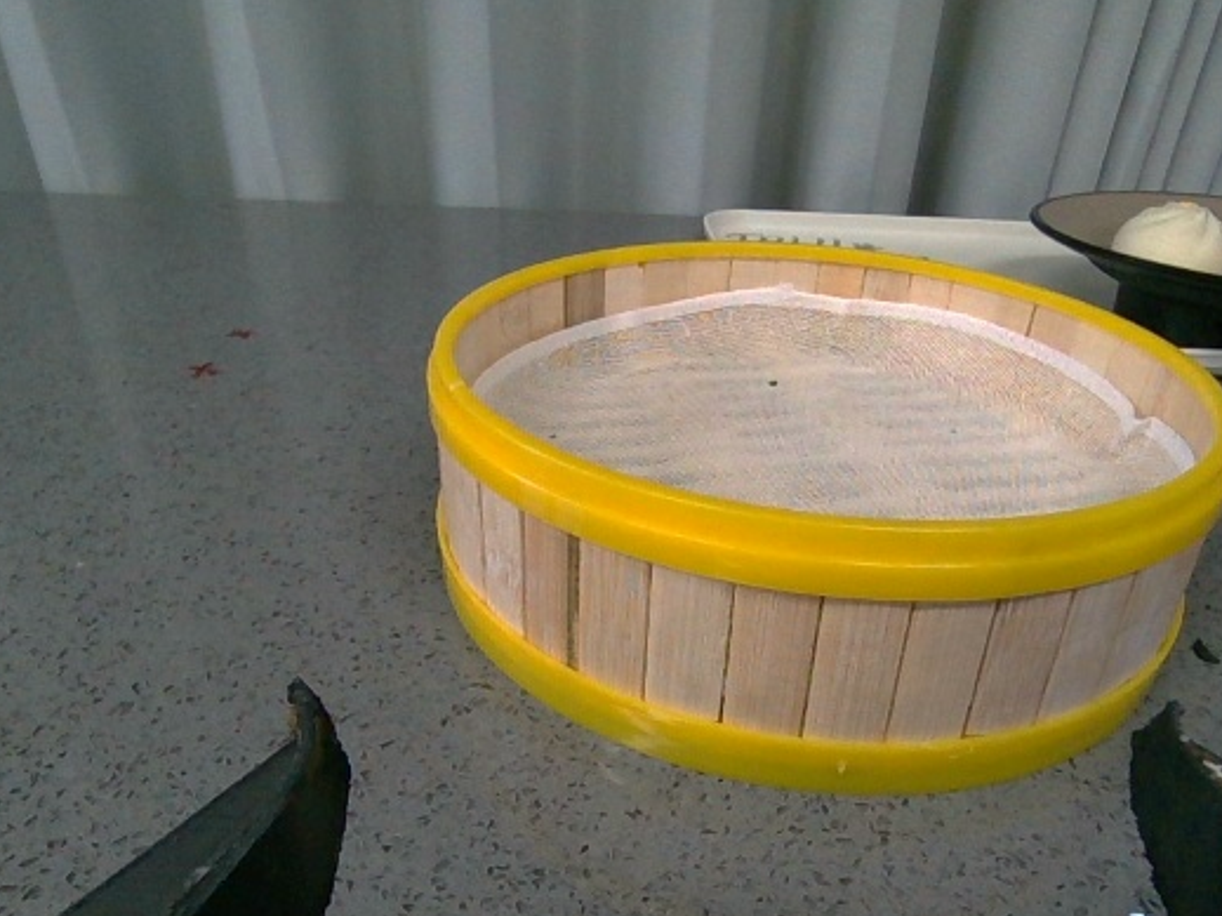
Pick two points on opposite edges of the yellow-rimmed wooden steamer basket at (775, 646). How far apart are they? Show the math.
Physical size: about 17.7 cm
Opposite edges: (440, 476), (1194, 560)
Apparent size = sqrt((1194 - 440)^2 + (560 - 476)^2) = 759 px
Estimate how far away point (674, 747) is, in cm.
20.9
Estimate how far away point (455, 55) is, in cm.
64.9
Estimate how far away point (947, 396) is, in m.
0.33
